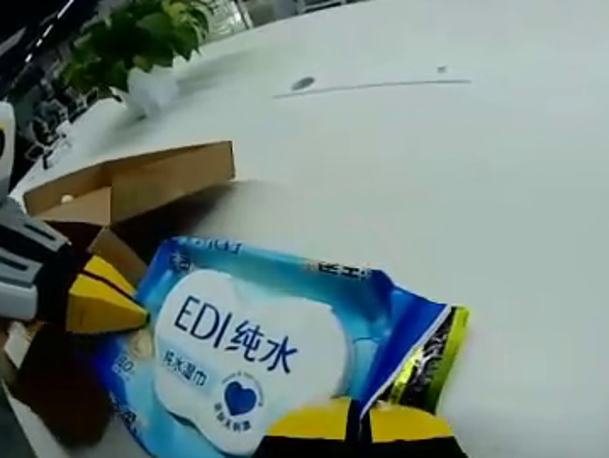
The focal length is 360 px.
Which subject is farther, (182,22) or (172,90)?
(172,90)

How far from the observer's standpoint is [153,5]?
630mm

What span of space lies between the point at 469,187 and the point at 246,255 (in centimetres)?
18.3

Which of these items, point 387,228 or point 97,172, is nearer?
point 387,228

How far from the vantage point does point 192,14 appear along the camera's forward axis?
726 mm

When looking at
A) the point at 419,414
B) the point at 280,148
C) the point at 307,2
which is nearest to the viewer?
the point at 419,414

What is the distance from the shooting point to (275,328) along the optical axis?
14.1 centimetres

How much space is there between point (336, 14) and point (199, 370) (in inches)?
38.01

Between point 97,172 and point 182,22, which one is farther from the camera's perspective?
point 182,22

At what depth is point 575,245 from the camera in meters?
0.183

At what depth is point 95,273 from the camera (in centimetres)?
18.1

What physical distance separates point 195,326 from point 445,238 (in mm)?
169

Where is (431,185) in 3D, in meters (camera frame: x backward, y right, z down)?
(-0.271, 0.101, -0.035)

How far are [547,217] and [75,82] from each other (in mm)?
907

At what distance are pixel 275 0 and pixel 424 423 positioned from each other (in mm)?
5513

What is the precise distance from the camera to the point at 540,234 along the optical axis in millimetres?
201

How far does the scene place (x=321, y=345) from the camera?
128 millimetres

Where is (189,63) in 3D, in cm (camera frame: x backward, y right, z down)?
(-110.2, -41.5, -56.8)

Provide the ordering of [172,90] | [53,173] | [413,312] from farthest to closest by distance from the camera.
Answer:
[53,173]
[172,90]
[413,312]

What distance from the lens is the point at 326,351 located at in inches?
4.94

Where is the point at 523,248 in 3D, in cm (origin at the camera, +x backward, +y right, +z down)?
(-20.0, 14.1, 1.2)

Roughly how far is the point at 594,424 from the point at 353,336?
13.6 cm

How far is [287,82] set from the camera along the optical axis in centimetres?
56.0
